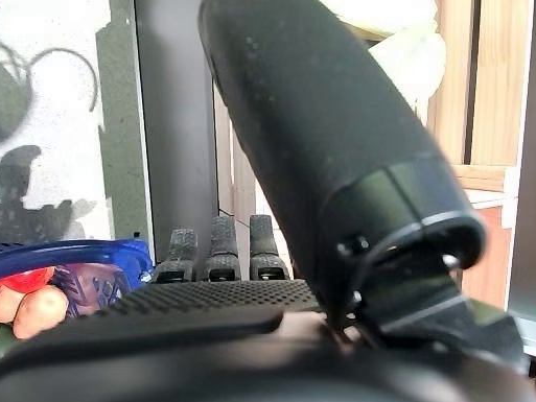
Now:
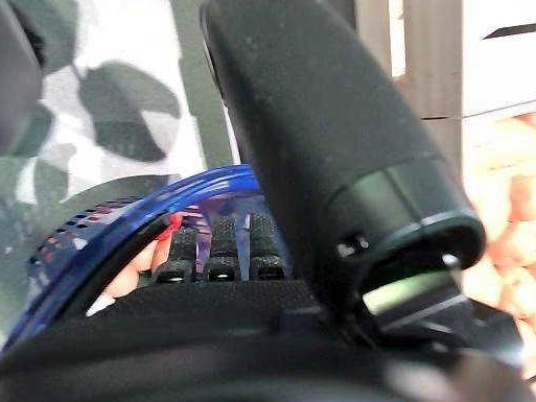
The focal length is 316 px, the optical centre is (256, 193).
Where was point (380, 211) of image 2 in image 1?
moved
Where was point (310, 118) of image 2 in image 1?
on the gripper
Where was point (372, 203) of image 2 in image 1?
moved
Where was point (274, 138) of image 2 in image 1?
on the gripper
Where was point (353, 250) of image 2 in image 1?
on the gripper
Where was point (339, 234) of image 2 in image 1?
on the gripper
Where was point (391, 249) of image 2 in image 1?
on the gripper
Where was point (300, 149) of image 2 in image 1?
on the gripper
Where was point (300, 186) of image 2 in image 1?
on the gripper
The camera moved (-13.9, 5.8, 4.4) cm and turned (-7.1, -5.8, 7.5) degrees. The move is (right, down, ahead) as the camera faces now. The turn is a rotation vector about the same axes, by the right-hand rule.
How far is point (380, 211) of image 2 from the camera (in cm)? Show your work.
Same point in image 1: it moved, so can't triangulate
Estimated depth ~ 5.3 cm
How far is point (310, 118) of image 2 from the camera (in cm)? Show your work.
Same point in image 1: it moves with the camera, so can't triangulate
Estimated depth ~ 6.2 cm
